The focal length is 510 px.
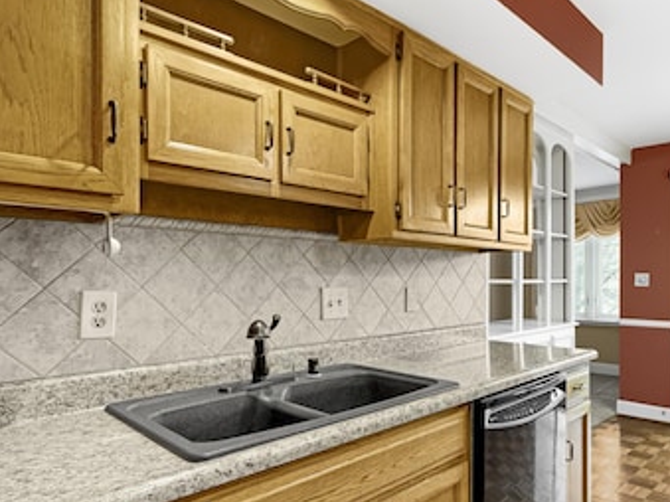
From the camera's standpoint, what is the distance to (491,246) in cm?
222

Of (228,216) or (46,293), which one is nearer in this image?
(46,293)

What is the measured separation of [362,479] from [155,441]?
0.46m

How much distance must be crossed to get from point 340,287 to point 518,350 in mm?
871

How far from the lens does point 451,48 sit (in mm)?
1993

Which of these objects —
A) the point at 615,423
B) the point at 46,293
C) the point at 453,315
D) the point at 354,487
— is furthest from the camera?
the point at 615,423

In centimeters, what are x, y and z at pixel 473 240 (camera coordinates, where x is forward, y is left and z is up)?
(210, -60, 4)

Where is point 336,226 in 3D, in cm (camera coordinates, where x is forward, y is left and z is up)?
(195, -2, 9)

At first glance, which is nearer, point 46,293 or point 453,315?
point 46,293

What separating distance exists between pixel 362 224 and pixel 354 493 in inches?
36.9

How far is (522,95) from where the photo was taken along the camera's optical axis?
2401mm

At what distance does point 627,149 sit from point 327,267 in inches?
135

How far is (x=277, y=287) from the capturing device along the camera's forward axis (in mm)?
1791

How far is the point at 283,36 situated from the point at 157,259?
88 centimetres

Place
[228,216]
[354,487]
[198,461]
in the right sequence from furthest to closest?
[228,216]
[354,487]
[198,461]

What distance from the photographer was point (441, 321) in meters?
2.39

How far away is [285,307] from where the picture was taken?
1.81 m

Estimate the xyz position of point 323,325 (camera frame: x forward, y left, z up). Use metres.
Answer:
(1.92, 0.03, -0.28)

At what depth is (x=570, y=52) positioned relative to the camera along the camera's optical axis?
205cm

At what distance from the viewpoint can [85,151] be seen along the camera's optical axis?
1178 millimetres

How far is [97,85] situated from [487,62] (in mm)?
1515

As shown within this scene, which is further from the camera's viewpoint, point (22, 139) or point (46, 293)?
point (46, 293)

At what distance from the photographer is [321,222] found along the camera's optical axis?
1.91m
